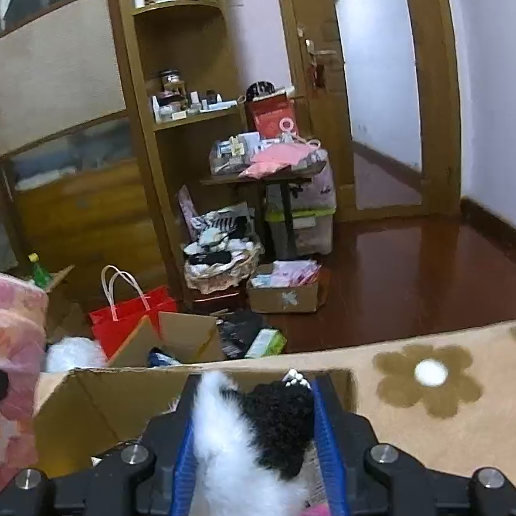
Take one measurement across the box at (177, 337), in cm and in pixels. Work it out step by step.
Real span: about 22.7 cm
Opposite edges: (123, 342), (219, 334)
Span in pixels = sqrt((219 - 123)^2 + (342 - 334)^2) = 96 px
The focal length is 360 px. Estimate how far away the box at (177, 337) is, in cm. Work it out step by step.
Depth = focal length * real span / span in pixels = 360 * 22.7 / 96 = 85.1 cm
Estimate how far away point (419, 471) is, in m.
0.070
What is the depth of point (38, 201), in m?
1.289
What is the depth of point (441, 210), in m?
1.896
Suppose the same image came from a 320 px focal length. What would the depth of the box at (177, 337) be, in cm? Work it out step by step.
Depth = focal length * real span / span in pixels = 320 * 22.7 / 96 = 75.7 cm
